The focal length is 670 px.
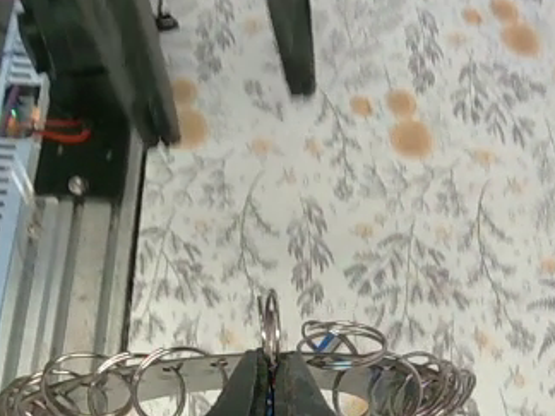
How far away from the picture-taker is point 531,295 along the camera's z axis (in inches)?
21.70

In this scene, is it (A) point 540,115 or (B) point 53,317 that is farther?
(A) point 540,115

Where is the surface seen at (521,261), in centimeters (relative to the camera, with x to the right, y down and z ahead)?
(20.7, 4.5, 56.6)

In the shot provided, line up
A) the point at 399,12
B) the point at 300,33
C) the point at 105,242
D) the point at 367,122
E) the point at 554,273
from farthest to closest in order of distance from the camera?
1. the point at 399,12
2. the point at 367,122
3. the point at 554,273
4. the point at 105,242
5. the point at 300,33

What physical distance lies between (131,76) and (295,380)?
6.3 centimetres

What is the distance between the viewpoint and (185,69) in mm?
624

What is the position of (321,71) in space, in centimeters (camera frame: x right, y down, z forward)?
(4.1, -12.6, 64.2)

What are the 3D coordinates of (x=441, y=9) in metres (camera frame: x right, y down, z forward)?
(0.165, -0.199, 0.700)

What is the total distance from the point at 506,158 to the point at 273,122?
214mm

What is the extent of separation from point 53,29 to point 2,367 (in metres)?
0.237

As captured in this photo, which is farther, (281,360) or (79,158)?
(79,158)

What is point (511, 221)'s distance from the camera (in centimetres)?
58.5

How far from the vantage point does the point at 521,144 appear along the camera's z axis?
627mm

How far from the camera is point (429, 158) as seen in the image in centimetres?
60.7

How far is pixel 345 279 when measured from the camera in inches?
21.19

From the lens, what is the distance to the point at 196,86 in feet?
2.019

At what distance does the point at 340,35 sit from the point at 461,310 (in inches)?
11.57

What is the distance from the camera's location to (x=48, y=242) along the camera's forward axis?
20.64 inches

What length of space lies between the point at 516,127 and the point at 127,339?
1.324ft

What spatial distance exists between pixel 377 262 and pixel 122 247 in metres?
0.206

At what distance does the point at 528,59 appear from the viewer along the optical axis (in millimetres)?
682

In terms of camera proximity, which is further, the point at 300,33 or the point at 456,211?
the point at 456,211

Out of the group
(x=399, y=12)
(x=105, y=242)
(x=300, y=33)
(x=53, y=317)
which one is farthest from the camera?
(x=399, y=12)
